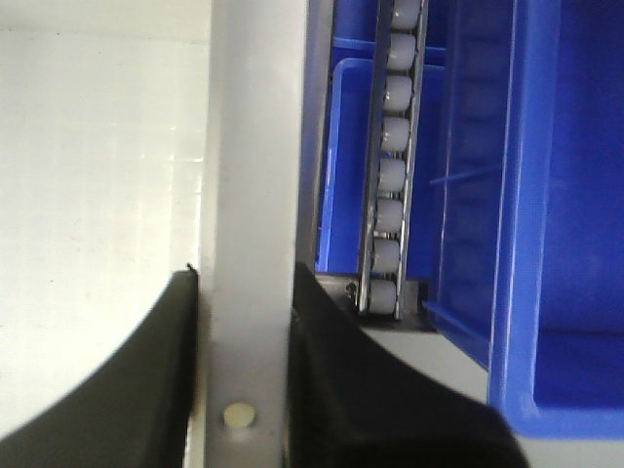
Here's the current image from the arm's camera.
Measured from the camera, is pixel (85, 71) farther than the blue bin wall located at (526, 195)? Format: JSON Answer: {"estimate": true}
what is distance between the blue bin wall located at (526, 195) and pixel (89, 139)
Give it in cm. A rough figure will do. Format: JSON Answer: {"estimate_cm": 24}
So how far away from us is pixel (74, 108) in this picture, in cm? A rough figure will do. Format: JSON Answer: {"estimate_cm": 29}
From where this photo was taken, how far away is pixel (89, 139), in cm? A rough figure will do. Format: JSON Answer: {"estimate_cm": 29}
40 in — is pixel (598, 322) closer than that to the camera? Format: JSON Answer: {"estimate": true}
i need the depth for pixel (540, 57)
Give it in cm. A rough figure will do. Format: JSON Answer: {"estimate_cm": 22}
